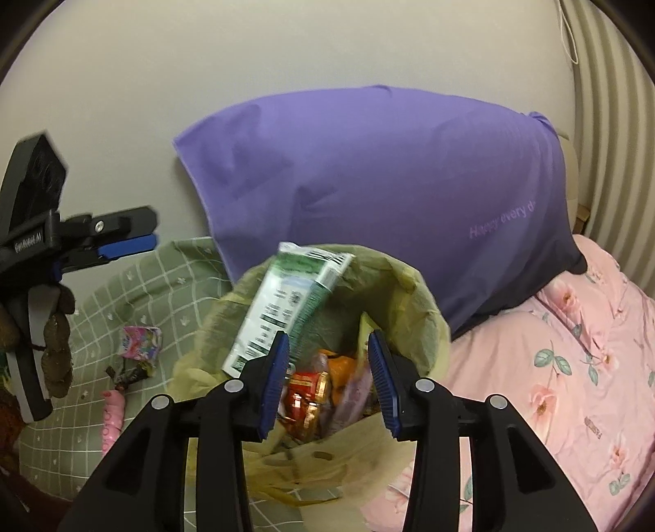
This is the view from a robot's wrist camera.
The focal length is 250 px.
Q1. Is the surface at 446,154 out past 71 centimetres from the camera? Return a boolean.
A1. false

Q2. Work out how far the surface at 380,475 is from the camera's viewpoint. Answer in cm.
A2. 11.2 centimetres

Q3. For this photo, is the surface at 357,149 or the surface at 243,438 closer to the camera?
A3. the surface at 243,438

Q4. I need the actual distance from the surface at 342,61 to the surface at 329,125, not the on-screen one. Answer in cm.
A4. 18.0 centimetres

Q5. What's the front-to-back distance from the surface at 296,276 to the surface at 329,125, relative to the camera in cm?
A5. 7.8 centimetres

